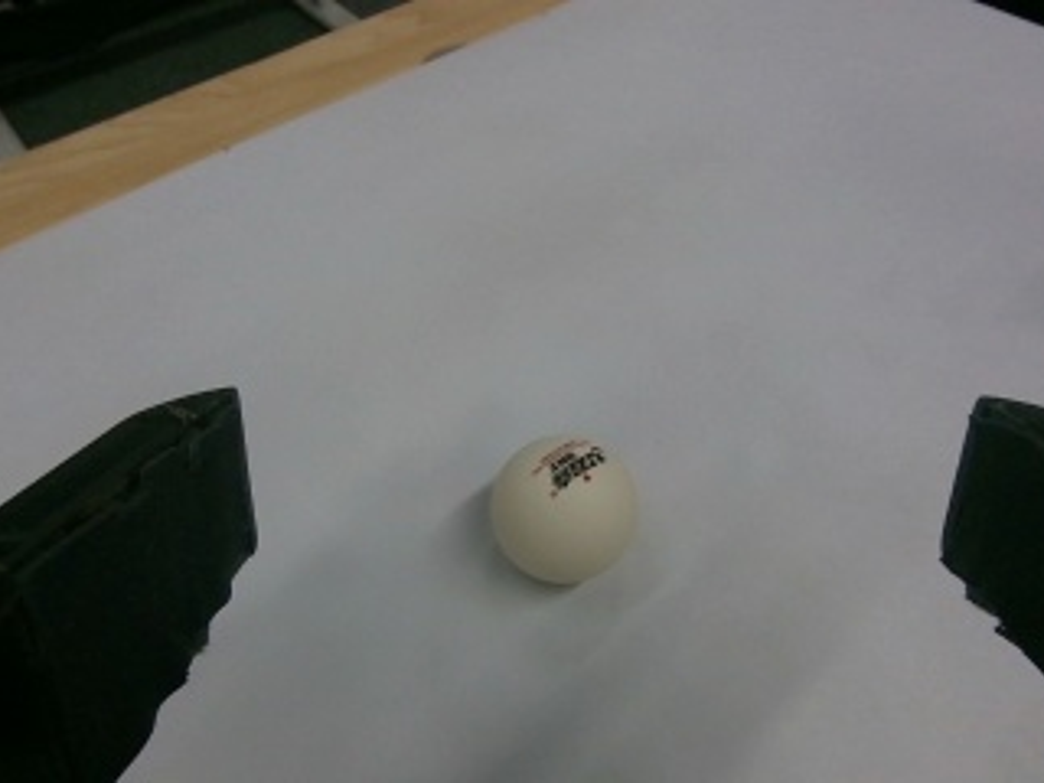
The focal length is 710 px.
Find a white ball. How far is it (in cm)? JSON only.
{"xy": [562, 504], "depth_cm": 17.8}
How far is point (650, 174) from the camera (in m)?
0.318
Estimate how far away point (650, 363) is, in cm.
25.3
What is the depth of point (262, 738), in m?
0.178
